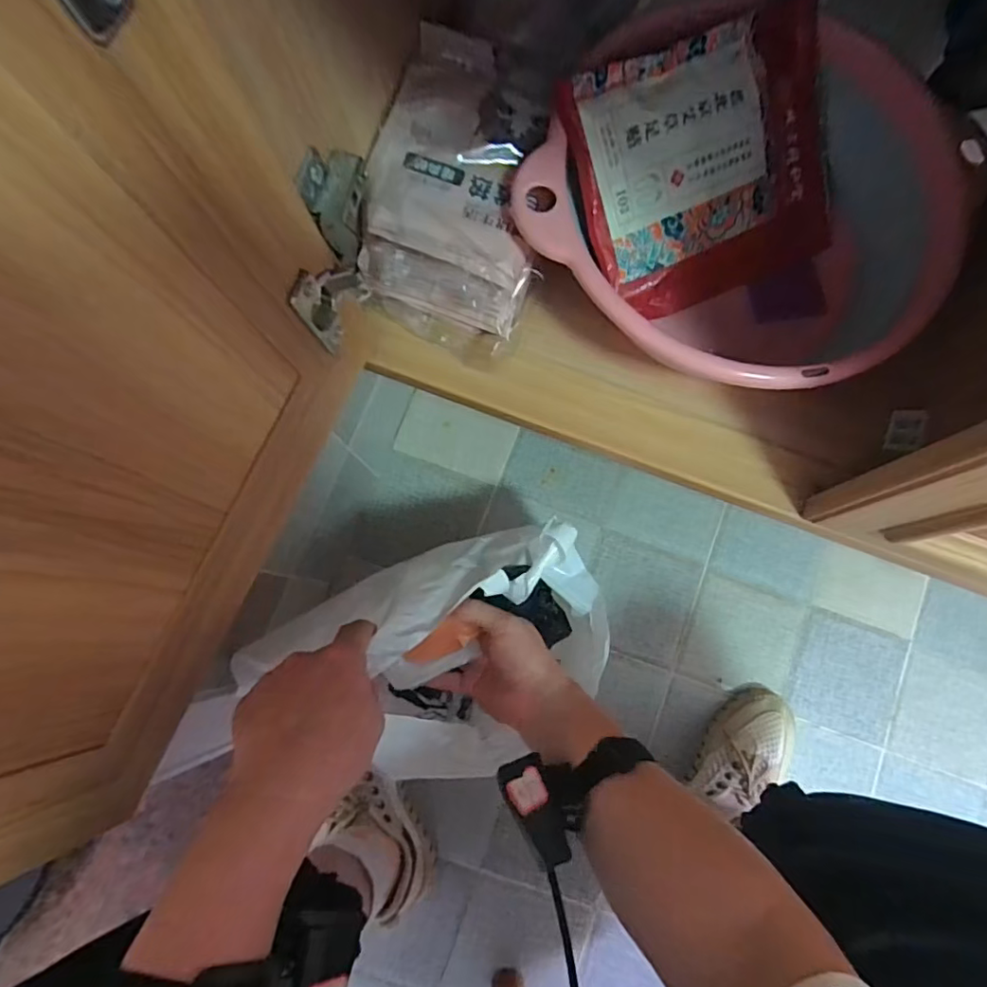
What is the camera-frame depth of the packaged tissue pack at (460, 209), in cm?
39.2
